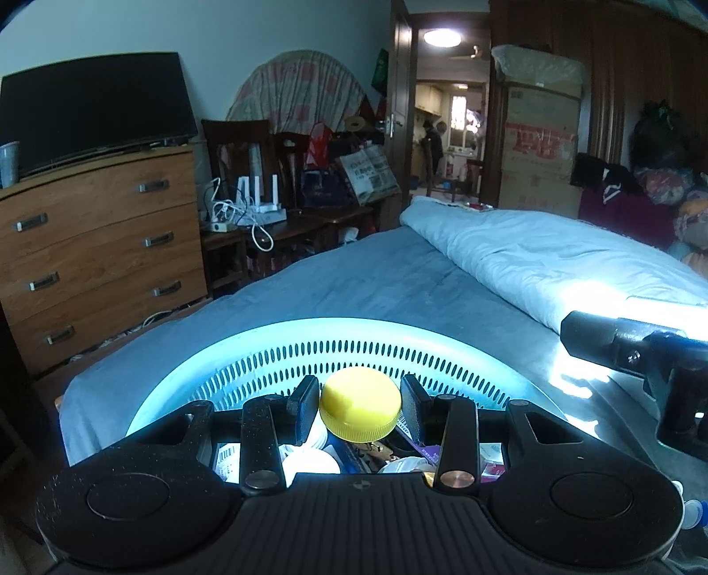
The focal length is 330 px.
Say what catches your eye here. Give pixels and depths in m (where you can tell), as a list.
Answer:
- blue bedsheet [376,274]: 0.782 m
- television [98,107]
- rolled white quilt [553,265]
- wooden dresser [102,247]: 0.803 m
- router [260,207]: 1.440 m
- yellow ridged cap [361,411]: 0.125 m

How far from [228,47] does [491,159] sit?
1623 millimetres

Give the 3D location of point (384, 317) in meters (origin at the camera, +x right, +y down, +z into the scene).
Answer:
(0.042, 0.031, 0.606)

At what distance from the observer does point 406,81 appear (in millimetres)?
2215

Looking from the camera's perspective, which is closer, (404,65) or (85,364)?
(85,364)

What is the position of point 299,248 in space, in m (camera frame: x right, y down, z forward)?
(-0.291, -0.242, 1.521)

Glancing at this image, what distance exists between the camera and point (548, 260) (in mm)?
730

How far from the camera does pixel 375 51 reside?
2.163 m

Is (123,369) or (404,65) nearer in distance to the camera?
(123,369)

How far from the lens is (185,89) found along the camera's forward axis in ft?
3.532

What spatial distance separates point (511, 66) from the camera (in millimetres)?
1305

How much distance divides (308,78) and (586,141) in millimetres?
1800

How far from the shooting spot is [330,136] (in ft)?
6.305

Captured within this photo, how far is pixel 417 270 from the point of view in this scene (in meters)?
0.828

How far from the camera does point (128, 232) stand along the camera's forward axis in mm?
871

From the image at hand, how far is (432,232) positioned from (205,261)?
0.855 metres

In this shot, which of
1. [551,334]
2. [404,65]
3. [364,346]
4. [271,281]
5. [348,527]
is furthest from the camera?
[404,65]

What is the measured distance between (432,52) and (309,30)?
2869 mm
